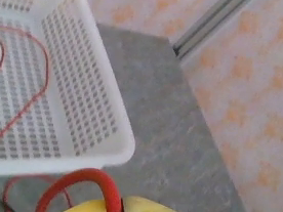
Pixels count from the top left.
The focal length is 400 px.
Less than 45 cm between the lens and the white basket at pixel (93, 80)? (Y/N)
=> N
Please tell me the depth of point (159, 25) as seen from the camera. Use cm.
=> 86.7 cm
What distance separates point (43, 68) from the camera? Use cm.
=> 62.4 cm
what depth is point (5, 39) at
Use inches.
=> 23.9 in
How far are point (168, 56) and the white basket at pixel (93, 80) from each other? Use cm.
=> 34.4 cm
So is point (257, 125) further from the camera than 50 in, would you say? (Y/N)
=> N
